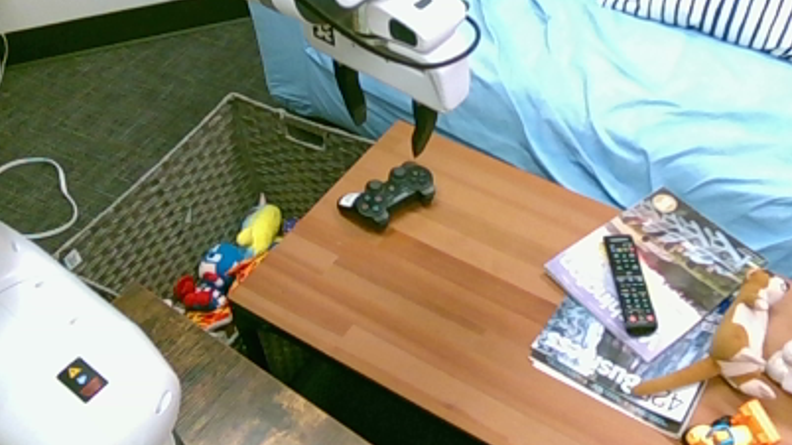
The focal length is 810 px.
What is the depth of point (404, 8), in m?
0.76
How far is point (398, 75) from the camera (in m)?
0.83
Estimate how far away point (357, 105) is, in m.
0.92
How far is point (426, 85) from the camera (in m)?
0.81
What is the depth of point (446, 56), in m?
0.77
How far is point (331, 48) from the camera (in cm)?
86.8
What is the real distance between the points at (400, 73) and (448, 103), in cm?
6.1
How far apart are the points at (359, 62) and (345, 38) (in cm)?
2.9
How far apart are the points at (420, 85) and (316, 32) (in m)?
0.14
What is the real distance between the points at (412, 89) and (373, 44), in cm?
6.1
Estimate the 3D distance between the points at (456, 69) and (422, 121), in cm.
9.3
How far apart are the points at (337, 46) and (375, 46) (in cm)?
5.5
